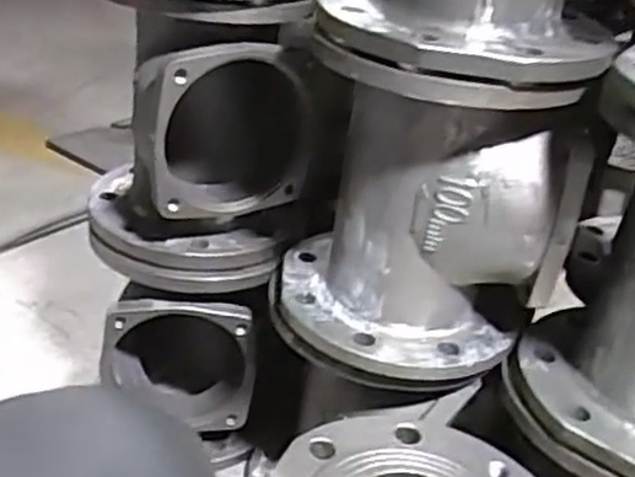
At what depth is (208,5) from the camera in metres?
0.609

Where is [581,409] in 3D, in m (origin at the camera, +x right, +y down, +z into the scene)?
(0.190, 0.123, 0.602)

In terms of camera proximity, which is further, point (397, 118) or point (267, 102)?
point (267, 102)

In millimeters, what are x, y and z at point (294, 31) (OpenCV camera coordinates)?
(-19, -166, 656)

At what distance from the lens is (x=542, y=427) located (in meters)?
0.609

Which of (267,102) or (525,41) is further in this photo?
(267,102)

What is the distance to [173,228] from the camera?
0.764m

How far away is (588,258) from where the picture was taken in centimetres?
81.1

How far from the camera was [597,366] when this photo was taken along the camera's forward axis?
616 millimetres

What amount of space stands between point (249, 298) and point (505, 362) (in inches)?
9.49

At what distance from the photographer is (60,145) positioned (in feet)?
4.978

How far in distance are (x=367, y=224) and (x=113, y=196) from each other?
0.944 ft

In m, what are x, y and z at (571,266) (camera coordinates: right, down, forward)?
(0.246, 0.027, 0.806)

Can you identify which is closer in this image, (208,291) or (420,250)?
(420,250)

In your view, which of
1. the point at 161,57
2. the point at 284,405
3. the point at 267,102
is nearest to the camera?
the point at 161,57

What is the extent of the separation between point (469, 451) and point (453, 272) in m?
0.133

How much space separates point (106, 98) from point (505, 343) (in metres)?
1.164

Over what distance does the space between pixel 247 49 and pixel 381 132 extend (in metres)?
0.133

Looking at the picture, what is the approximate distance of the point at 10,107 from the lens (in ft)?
5.318

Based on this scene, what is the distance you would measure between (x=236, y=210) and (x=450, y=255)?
20.6 cm

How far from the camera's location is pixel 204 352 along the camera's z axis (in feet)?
2.886

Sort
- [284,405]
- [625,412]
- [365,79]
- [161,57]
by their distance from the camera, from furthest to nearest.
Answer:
[284,405], [161,57], [625,412], [365,79]

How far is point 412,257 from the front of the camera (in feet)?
2.088
